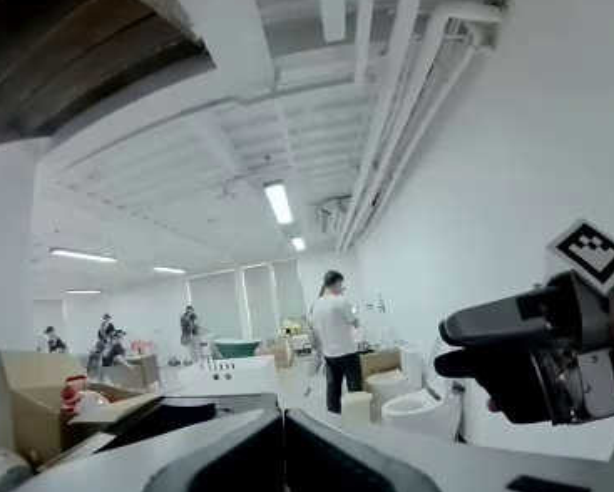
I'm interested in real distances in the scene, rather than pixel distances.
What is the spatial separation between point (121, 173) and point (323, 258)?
3822 mm

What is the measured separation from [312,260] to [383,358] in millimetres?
2615

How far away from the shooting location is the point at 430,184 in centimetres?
213.5

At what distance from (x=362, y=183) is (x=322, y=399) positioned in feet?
8.91

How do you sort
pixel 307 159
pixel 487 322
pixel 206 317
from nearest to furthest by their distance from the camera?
pixel 487 322, pixel 307 159, pixel 206 317

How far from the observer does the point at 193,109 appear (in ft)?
4.46

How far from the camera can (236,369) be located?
3.36 meters

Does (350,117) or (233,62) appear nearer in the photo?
(233,62)

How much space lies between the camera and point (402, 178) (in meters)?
2.76

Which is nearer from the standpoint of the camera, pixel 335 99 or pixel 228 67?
pixel 228 67

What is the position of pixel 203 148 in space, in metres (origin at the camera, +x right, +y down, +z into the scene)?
(-0.894, -0.891, 2.112)

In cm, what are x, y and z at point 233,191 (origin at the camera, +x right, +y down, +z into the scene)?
(-70.2, -53.9, 239.7)

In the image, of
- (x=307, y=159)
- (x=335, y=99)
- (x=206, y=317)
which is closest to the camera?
(x=335, y=99)

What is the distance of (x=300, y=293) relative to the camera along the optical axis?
16.137 feet

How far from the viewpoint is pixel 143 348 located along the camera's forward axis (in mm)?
4229

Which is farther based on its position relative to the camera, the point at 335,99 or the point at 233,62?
the point at 335,99

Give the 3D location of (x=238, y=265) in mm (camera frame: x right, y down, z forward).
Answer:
(-1358, 365, 4886)

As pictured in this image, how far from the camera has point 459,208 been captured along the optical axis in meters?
1.74

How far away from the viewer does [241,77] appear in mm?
1232

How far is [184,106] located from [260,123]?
0.77m

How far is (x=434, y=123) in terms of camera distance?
187.3cm

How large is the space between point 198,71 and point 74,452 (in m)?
1.65

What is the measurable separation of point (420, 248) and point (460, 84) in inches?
61.12
